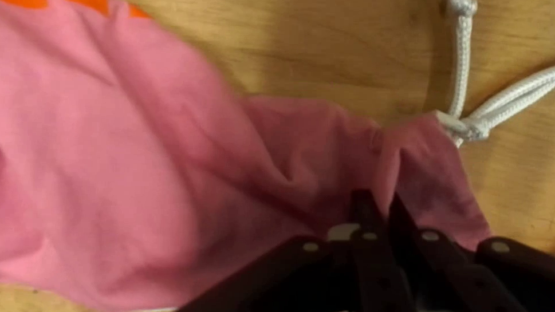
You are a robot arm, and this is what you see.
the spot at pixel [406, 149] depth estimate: 6 in
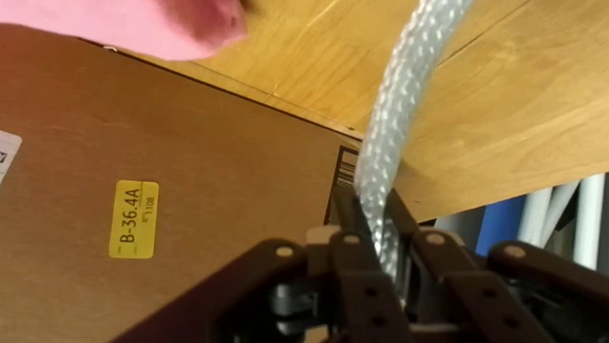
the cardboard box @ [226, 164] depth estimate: 13 in
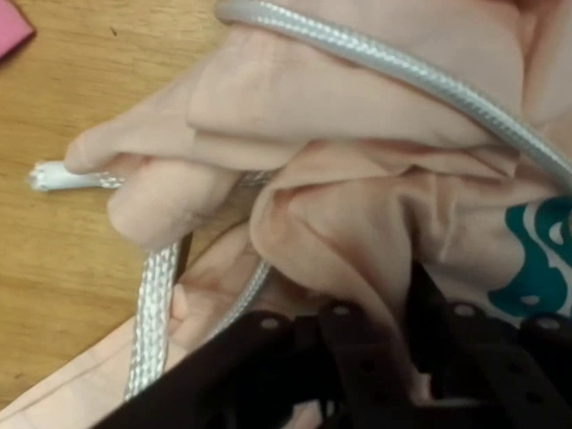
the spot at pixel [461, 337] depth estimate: 5 in
